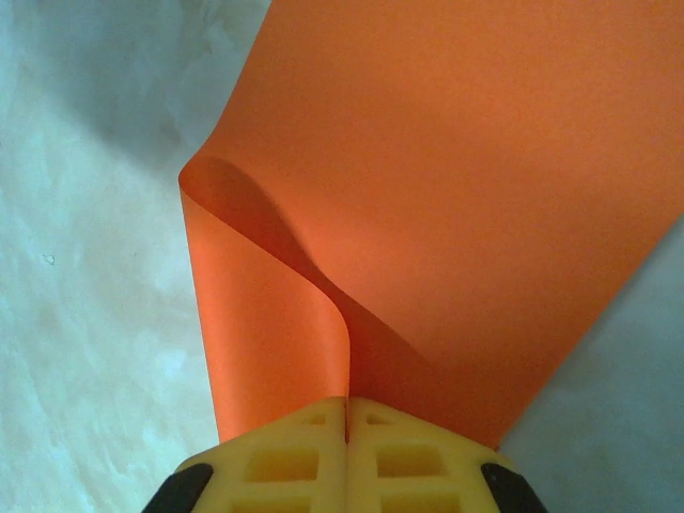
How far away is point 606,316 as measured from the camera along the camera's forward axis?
72 mm

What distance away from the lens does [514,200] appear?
7.8cm

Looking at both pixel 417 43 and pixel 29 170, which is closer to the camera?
pixel 417 43

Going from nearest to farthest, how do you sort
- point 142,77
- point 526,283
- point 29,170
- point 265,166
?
point 526,283
point 265,166
point 142,77
point 29,170

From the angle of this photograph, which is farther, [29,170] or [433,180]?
[29,170]

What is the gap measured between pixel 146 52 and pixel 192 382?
9.8cm

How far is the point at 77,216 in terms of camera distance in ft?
0.469

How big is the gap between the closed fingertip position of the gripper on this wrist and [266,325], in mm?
29

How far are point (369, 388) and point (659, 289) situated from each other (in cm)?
5.6

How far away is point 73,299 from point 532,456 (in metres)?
0.148

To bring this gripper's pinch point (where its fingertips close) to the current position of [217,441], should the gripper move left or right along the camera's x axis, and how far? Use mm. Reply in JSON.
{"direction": "left", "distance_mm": 35}

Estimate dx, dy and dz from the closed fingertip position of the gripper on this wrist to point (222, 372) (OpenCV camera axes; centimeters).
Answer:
(-3.2, -0.6, 1.6)

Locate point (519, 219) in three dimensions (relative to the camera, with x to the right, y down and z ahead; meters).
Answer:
(0.033, -0.008, 0.077)

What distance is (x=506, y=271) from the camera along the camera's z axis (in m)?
0.079

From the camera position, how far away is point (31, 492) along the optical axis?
0.162 meters

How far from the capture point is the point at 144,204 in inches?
4.97

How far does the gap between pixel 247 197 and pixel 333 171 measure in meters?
0.025

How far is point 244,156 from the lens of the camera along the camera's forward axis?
4.20 inches

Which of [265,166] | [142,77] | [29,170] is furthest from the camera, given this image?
[29,170]

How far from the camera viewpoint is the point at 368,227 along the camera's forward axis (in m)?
0.091

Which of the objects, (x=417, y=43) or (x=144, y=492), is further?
(x=144, y=492)

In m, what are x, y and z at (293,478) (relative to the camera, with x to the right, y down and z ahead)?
(-0.008, 0.038, 0.072)

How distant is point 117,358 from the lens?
13.5 centimetres

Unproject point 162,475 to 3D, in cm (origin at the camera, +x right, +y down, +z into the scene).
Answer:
(-5.4, 6.5, 12.6)

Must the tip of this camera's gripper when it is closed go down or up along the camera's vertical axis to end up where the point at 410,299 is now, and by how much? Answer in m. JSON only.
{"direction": "up", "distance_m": 0.027}
